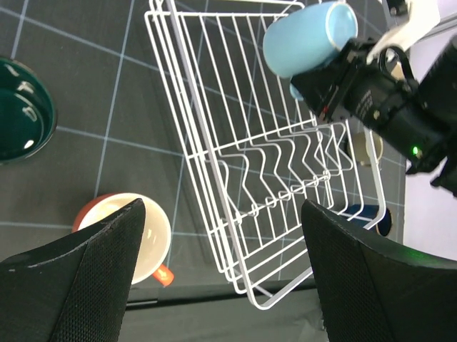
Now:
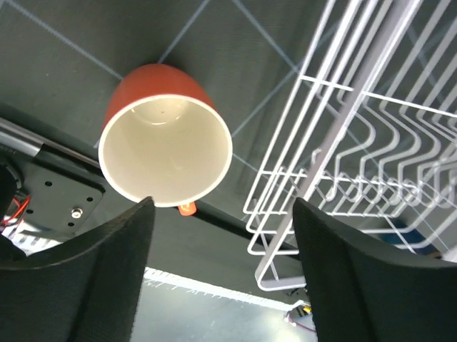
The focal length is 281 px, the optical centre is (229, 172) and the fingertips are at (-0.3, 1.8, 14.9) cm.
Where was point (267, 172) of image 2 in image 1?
[212, 230]
